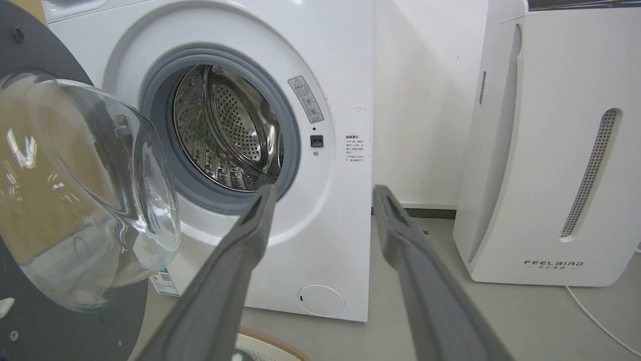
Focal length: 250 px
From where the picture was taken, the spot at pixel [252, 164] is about 36 inches away.
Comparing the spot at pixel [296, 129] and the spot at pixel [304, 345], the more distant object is the spot at pixel [304, 345].
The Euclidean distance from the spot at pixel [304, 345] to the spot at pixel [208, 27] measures 27 inches.
